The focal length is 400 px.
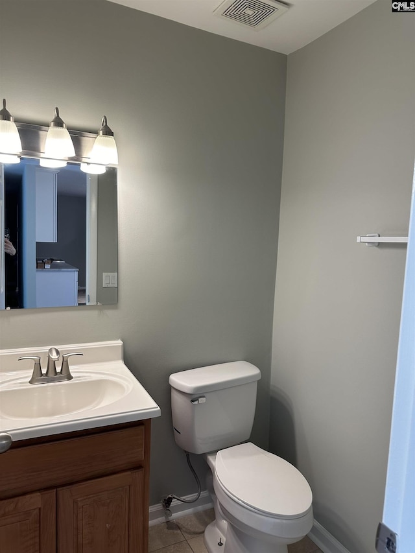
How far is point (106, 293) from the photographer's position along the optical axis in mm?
1842

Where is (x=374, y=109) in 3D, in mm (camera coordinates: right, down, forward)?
(695, -694, 1665)

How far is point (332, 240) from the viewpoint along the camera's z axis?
189 cm

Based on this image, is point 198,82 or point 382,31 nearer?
point 382,31

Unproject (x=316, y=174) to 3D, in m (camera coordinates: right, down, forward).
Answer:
(0.54, -0.51, 1.99)

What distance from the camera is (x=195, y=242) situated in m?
2.04

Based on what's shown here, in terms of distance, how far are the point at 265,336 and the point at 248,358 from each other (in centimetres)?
16

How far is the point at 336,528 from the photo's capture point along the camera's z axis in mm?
1878

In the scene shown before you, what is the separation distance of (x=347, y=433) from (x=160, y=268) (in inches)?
45.5

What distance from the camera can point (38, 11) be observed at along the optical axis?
5.24 feet

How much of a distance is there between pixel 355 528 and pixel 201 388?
3.01ft

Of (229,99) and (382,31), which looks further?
(229,99)

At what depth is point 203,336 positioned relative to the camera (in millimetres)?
2109

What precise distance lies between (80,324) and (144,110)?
102cm

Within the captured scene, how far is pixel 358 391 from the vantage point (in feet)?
5.78

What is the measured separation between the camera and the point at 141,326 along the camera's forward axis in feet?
6.37

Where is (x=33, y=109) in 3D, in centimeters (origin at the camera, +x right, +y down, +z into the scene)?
(-71, -68, 163)

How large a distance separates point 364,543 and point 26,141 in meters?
2.22

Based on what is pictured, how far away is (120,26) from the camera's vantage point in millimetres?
1750

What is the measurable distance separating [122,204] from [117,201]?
27mm
